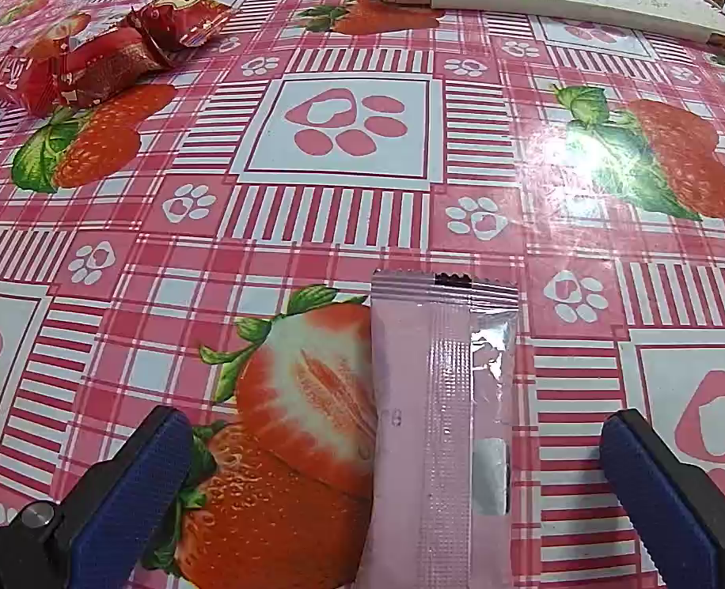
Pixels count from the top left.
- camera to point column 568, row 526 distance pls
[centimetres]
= 9.7
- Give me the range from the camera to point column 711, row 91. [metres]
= 0.195
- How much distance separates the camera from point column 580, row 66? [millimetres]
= 205
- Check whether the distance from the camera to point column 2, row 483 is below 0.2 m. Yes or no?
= Yes.
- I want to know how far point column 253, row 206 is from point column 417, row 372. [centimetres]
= 8.2
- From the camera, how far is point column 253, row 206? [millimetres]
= 158
